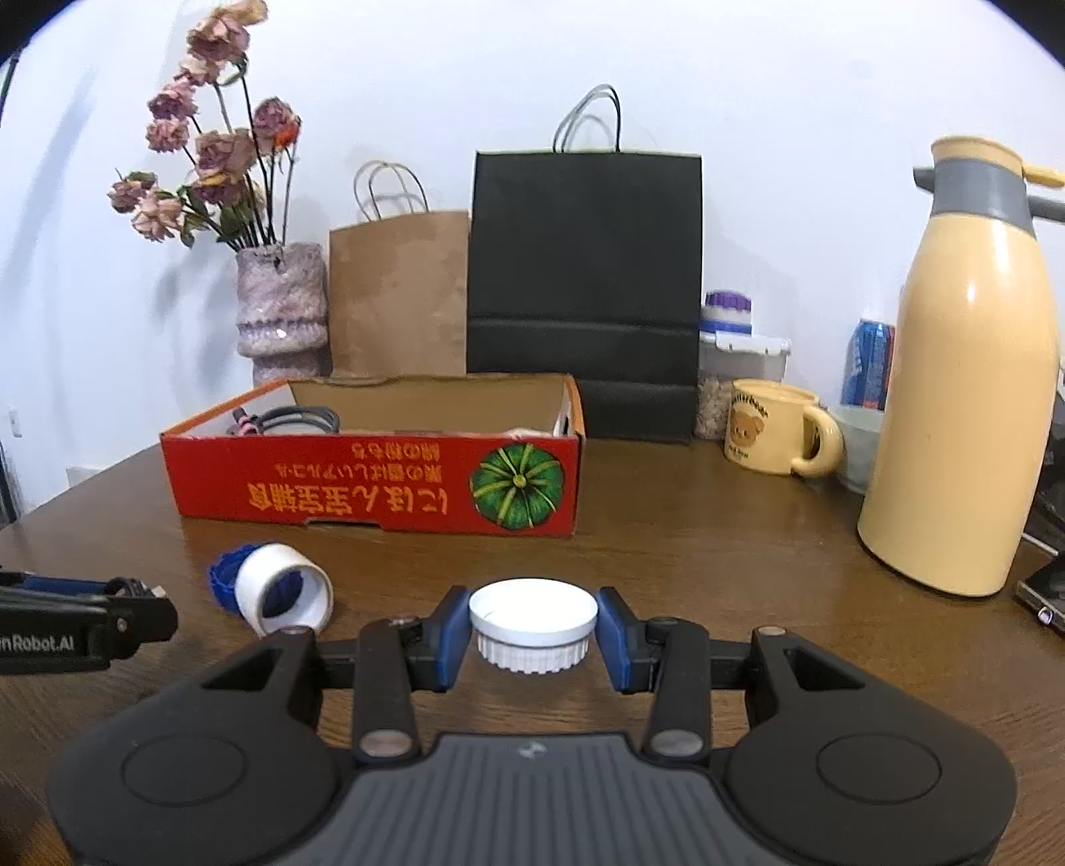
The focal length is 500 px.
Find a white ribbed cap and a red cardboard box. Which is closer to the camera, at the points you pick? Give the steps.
White ribbed cap: at (534, 623), depth: about 12.1 cm
Red cardboard box: at (471, 452), depth: about 30.0 cm
Compare the depths: 12.1 < 30.0
Closer to the camera: white ribbed cap
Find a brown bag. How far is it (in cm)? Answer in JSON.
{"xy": [397, 272], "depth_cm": 55.8}
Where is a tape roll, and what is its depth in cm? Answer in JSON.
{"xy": [312, 609], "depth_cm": 22.3}
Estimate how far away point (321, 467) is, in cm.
30.6
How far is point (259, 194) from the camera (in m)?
0.513
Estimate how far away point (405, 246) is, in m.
0.549
